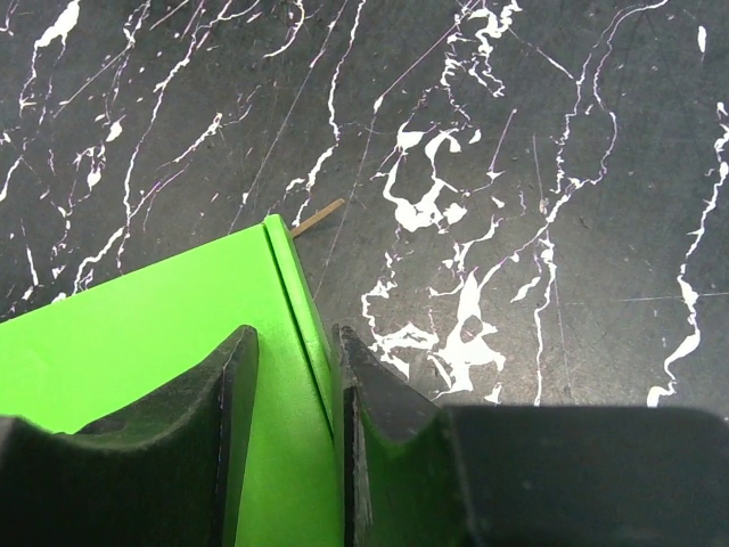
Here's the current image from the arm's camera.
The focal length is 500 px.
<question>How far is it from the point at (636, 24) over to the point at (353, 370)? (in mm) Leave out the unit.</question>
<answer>175</answer>
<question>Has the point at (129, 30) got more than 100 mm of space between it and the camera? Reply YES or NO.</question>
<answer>YES</answer>
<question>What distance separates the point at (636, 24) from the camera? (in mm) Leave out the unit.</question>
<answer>192</answer>
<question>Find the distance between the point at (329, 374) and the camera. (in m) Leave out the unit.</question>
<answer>0.148</answer>
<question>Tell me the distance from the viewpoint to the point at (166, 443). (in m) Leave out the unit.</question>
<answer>0.061</answer>
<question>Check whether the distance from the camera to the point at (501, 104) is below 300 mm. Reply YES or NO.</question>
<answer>YES</answer>
